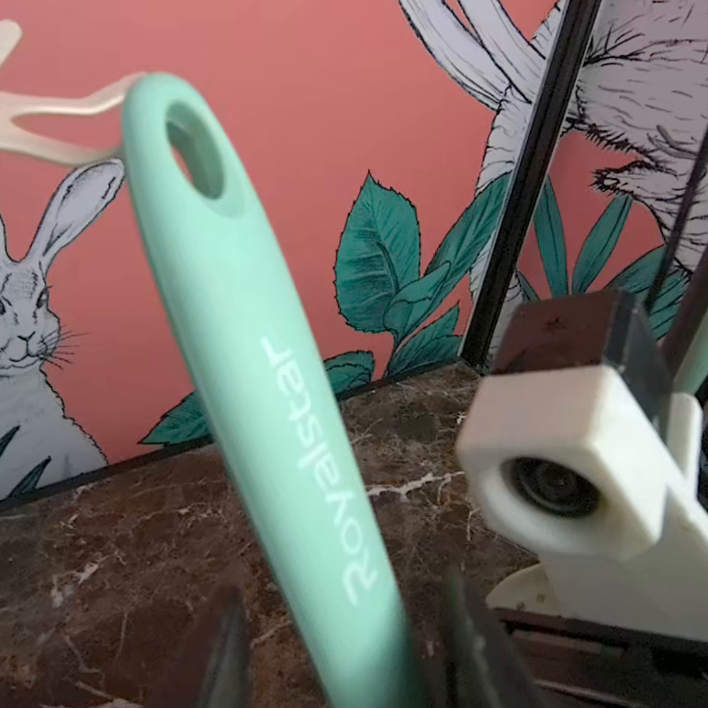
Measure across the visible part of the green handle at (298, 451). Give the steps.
Actual size ~ 1.7 cm
Opposite edges: (231, 477), (345, 434)
Size in pixels = sqrt((345 - 231)**2 + (477 - 434)**2) = 122 px
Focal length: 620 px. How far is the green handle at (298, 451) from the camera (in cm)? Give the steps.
Depth = focal length * actual size / size in pixels = 620 * 1.7 / 122 = 8.6 cm
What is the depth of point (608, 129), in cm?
82.8
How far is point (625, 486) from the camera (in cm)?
11.1
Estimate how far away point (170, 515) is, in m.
0.56
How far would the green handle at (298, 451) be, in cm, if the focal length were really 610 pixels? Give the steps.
Depth = focal length * actual size / size in pixels = 610 * 1.7 / 122 = 8.5 cm
